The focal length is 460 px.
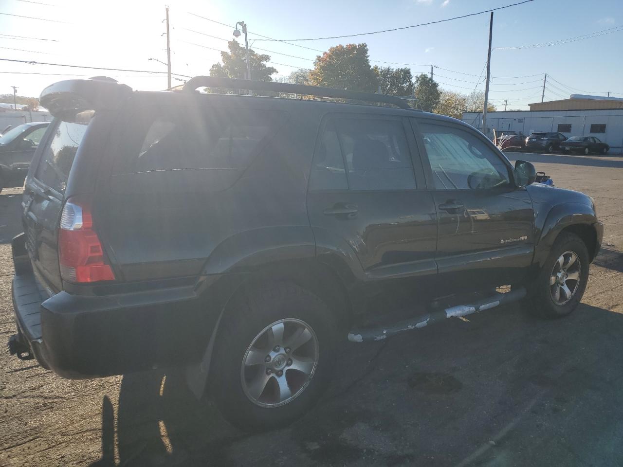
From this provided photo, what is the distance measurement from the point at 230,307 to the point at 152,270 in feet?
1.64

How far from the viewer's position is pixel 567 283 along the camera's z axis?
4465 mm

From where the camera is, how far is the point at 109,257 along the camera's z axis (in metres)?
2.19

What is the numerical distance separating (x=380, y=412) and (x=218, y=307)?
50.7 inches

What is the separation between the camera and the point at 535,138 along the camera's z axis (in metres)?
37.2

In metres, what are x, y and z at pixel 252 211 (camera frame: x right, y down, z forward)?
(-0.32, -0.12, 2.55)

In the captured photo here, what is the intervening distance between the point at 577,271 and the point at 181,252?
3901mm

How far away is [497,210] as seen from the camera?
146 inches

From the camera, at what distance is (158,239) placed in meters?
2.27

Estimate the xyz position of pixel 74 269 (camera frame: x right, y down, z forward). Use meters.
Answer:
(-1.11, 0.17, 2.17)

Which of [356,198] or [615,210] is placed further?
[615,210]

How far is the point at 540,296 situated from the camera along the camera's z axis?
4.21 m

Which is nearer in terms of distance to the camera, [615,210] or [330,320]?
[330,320]

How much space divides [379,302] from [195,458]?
1469 millimetres

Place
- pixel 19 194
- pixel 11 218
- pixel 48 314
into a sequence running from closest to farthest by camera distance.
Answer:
pixel 48 314 → pixel 11 218 → pixel 19 194

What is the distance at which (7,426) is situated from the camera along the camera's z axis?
2.74 metres

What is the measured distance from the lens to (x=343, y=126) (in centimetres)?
308

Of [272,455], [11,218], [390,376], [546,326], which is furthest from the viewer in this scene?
[11,218]

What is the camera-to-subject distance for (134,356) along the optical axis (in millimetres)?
2289

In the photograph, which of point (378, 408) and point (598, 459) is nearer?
point (598, 459)

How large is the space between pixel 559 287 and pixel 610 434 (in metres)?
1.90

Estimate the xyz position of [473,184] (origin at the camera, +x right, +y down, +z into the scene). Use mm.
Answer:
(1293, -390, 3695)

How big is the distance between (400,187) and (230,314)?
1.49 metres
